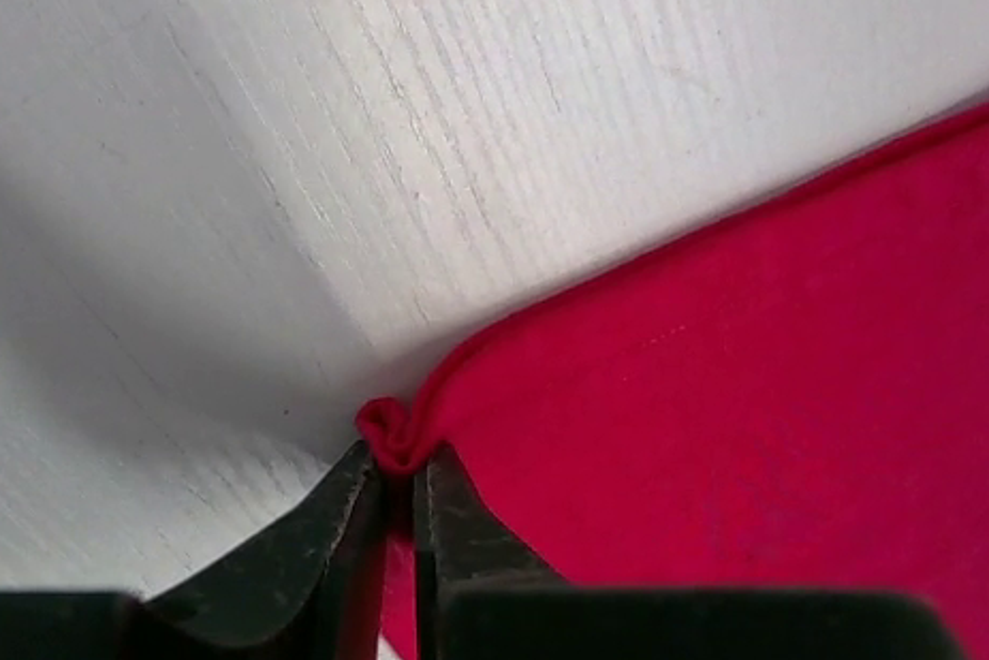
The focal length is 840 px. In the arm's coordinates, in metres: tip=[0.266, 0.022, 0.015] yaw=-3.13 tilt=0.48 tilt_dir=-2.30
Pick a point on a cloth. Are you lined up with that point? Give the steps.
Cloth: at (861, 385)
Spot straight below the gripper: (400, 456)
Offset right in the picture: about 0.104 m
Offset up in the picture: about -0.006 m, ignoring height (the point only appears above the landing spot because of the viewpoint)
Picture right, in the arm's axes = (cos(yaw), sin(yaw)) = (cos(-3.13), sin(-3.13)) = (-1.000, -0.012)
Picture up, in the arm's axes = (-sin(yaw), cos(yaw)) = (0.012, -1.000)
Move = offset right * picture right + offset up * picture up = 0.104 * (-1.000, -0.012) + (-0.006) * (0.012, -1.000) = (-0.104, 0.005) m
Goal = tip + move = (0.266, 0.022) + (-0.104, 0.005) = (0.162, 0.027) m
Length of the move = sqrt((-0.104)^2 + 0.005^2) = 0.104 m
Lined up (within 0.02 m)? 0.104 >= 0.02, so no
